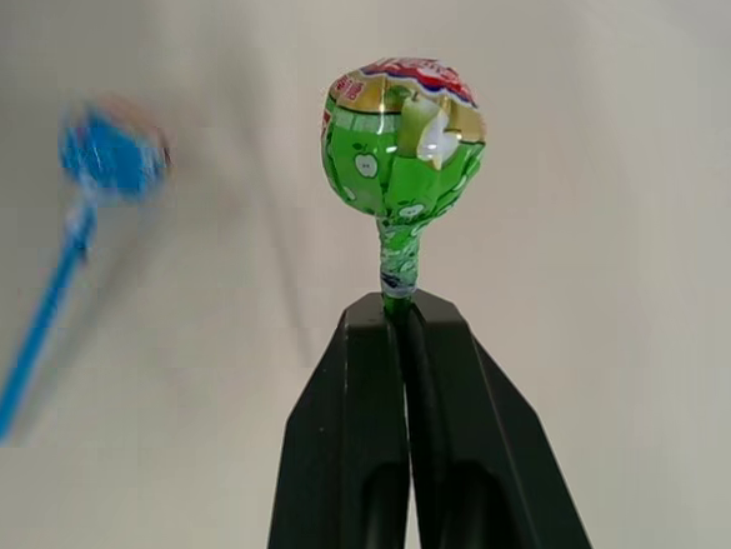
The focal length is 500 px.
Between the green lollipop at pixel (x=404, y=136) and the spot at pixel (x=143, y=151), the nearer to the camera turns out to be the green lollipop at pixel (x=404, y=136).
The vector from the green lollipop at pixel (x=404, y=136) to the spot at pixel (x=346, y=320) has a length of 31 millimetres.
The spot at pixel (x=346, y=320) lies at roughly 83 millimetres from the camera.
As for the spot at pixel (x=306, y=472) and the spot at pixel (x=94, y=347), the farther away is the spot at pixel (x=94, y=347).
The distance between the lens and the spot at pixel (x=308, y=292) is 158 millimetres.
